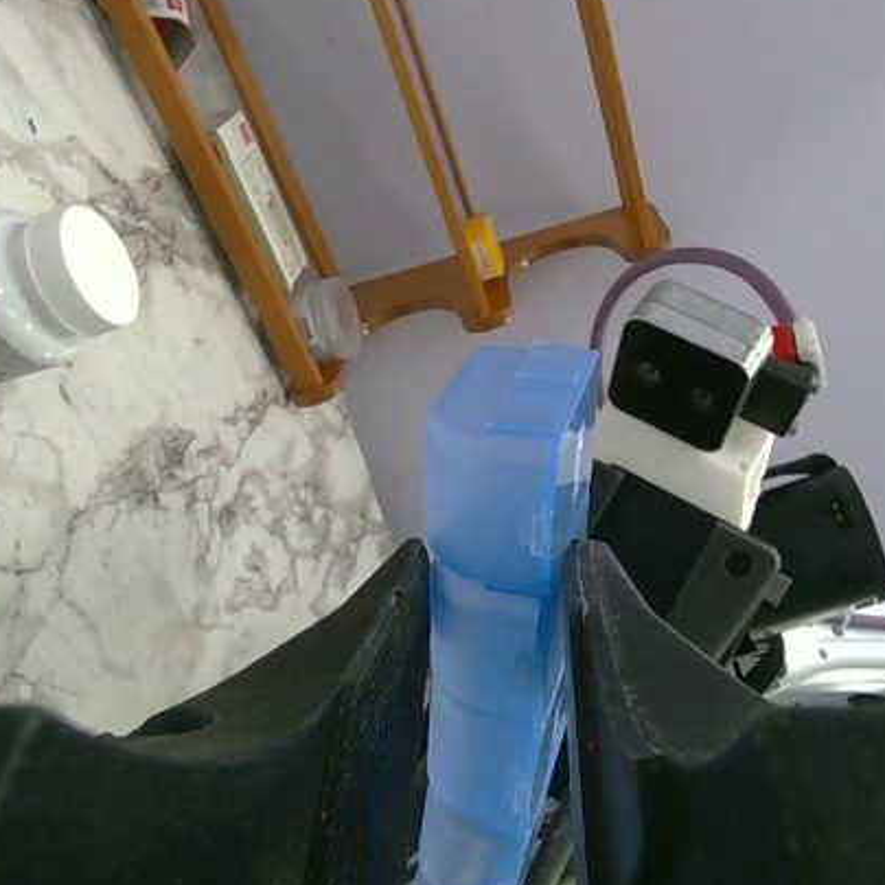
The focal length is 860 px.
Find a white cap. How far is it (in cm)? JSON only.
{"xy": [82, 270], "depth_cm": 25.5}
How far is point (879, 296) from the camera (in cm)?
77.2
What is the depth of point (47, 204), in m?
0.398
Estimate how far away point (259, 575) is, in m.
0.518
